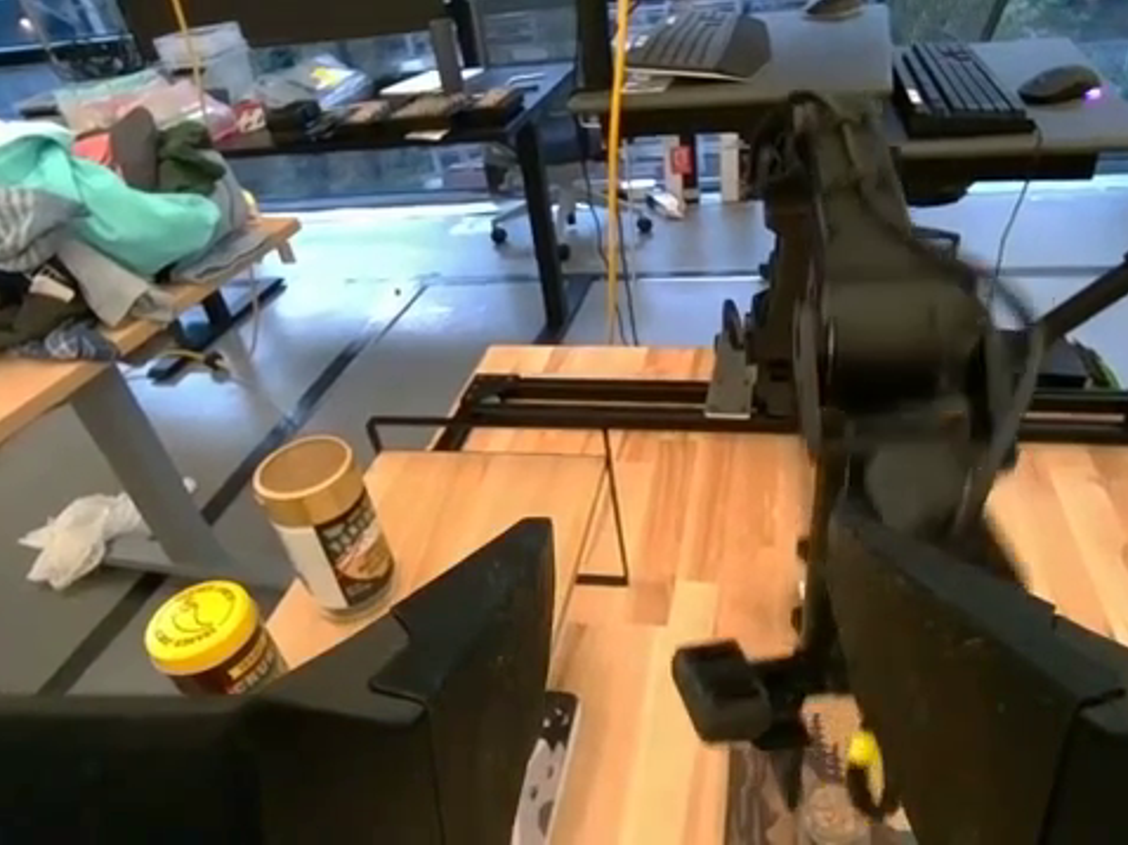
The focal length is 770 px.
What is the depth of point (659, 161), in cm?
335.9
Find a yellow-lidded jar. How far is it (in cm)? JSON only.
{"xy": [208, 643], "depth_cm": 35.4}
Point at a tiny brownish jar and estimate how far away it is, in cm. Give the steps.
Pixel: (307, 480)
Edges: (286, 547), (371, 505)
Span in pixels = √((371 − 286)² + (547 − 505)²) = 95 px
Actual span ≈ 5.4 cm
Depth = focal length × actual span / span in pixels = 770 × 5.4 / 95 = 43.8 cm
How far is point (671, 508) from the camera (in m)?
0.766
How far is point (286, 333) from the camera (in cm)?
272.8
